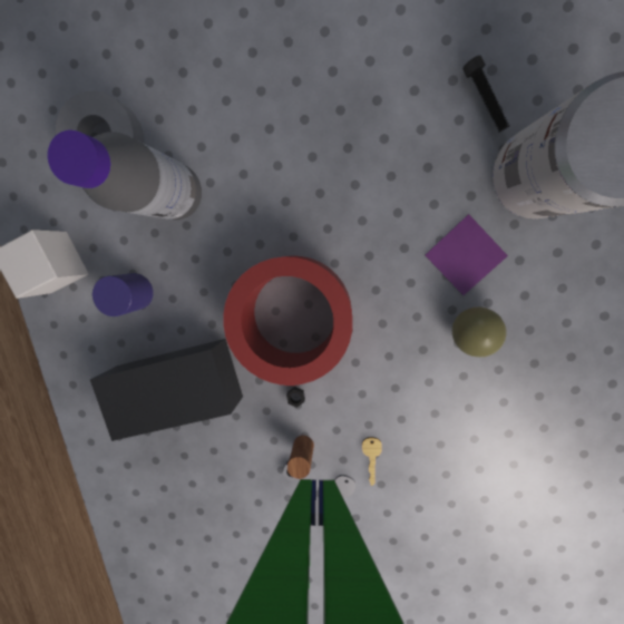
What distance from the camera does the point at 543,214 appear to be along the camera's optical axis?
30.3cm

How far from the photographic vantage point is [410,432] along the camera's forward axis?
378mm

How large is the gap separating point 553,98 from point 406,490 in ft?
1.213

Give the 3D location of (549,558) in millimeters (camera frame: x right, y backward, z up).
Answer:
(232, -386, -240)

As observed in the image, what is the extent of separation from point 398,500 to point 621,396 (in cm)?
22.5

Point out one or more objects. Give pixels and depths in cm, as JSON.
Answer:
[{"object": "nut", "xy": [295, 402], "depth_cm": 37.7}, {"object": "block", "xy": [168, 390], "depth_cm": 34.7}, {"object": "key", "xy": [372, 452], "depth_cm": 38.1}, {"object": "ball", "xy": [479, 331], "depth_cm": 31.6}, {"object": "tile", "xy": [466, 254], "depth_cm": 34.5}, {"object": "cylinder", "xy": [301, 457], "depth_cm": 34.7}]

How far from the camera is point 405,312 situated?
360 millimetres

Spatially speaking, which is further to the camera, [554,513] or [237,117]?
[554,513]

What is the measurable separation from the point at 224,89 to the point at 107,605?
4.917 ft

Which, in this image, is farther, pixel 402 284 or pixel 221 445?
pixel 221 445

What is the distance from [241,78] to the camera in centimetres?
34.0

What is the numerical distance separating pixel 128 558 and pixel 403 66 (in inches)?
21.76

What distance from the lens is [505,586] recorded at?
0.395m

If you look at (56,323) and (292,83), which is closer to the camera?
(292,83)

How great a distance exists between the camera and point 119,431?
35.7cm

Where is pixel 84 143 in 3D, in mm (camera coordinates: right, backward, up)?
(-129, -224, 95)

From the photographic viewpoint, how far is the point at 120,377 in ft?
1.144

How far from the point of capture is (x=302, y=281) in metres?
0.364
